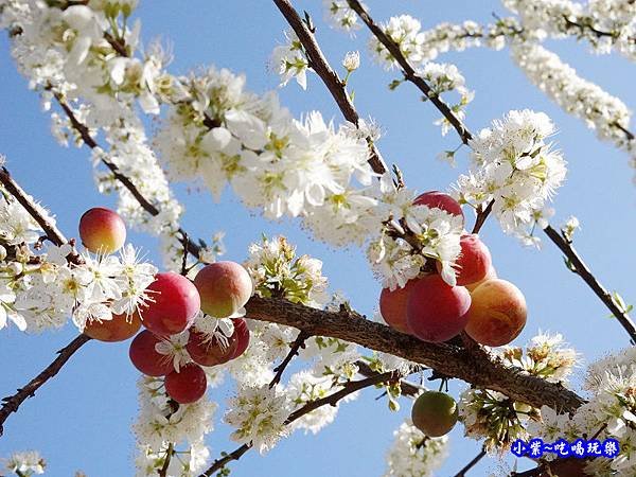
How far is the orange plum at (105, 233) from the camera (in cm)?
60.9
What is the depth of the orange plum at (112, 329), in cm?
54.8
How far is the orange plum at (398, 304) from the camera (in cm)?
56.7
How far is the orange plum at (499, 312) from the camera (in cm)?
57.4
